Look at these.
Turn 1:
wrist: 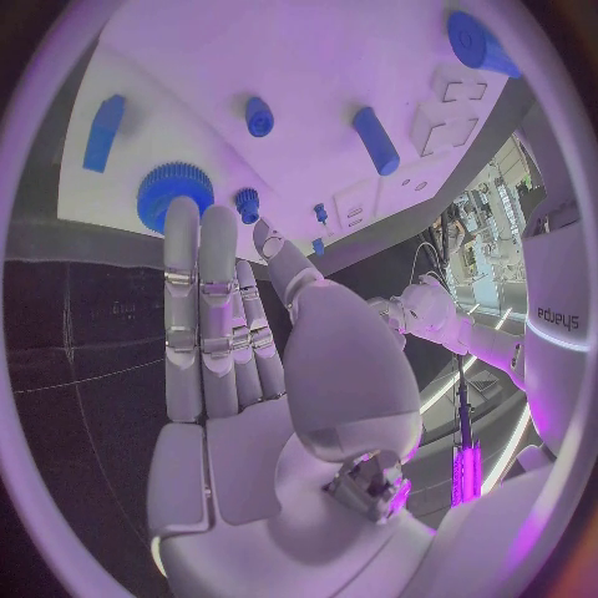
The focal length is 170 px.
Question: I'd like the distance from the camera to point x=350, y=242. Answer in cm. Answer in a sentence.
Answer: The estimated depth of point x=350, y=242 from the camera is 40.3 centimeters.

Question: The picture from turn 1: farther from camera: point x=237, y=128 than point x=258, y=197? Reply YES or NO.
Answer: NO

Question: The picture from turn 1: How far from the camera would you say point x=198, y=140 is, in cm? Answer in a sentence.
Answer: The z-distance from the camera to point x=198, y=140 is 7.7 centimeters.

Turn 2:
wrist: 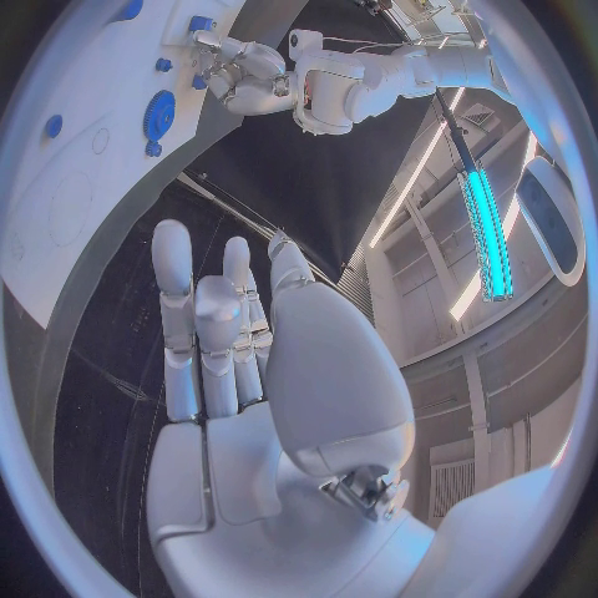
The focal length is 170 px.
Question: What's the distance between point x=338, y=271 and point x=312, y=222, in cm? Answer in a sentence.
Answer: Measured in 3D, the distance from point x=338, y=271 to point x=312, y=222 is 39.8 centimeters.

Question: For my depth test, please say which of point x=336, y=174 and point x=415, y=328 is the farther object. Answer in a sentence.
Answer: When point x=336, y=174 and point x=415, y=328 are compared by camera distance, the farther is point x=415, y=328.

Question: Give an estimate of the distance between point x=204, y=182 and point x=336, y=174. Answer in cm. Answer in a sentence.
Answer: In the real scene, point x=204, y=182 and point x=336, y=174 are separated by 96.6 centimeters, point to point.

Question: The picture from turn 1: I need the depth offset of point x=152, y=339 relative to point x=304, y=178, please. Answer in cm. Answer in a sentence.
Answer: The depth gap between point x=304, y=178 and the farther point x=152, y=339 is 38.0 centimeters.

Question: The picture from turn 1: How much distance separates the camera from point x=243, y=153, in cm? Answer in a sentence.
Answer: Seen from the camera, point x=243, y=153 lies at a depth of 8.9 centimeters.

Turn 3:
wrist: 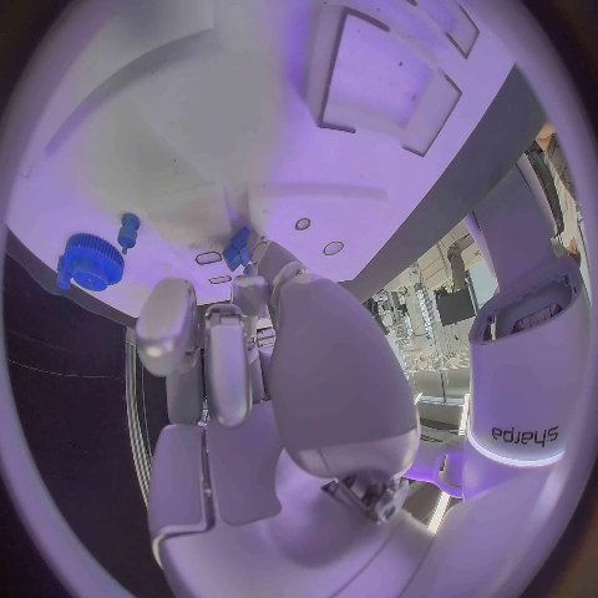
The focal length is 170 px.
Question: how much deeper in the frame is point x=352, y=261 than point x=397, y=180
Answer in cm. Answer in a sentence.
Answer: From the viewpoint, point x=352, y=261 is farther than point x=397, y=180 by approximately 10.2 centimeters.

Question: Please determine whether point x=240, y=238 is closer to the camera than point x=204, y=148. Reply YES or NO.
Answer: NO

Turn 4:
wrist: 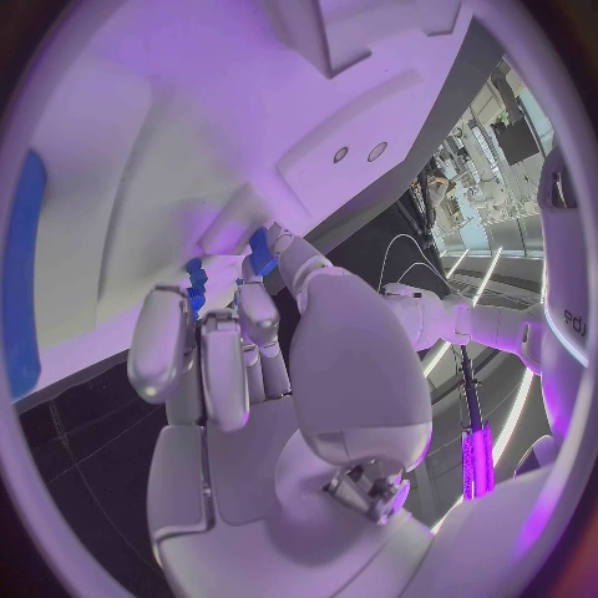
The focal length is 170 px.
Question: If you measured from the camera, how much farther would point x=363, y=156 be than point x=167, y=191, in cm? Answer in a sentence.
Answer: How much farther point x=363, y=156 is than point x=167, y=191 from the camera: 5.8 centimeters.

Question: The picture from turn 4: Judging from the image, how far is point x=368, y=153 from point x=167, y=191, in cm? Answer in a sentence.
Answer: From point x=368, y=153 to point x=167, y=191 it is 14.5 centimeters.

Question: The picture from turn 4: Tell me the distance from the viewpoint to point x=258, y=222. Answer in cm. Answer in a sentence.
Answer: Point x=258, y=222 is at a depth of 12.3 centimeters.

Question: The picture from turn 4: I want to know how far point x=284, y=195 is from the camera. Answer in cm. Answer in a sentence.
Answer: Relative to the camera, point x=284, y=195 sits at a depth of 12.1 centimeters.

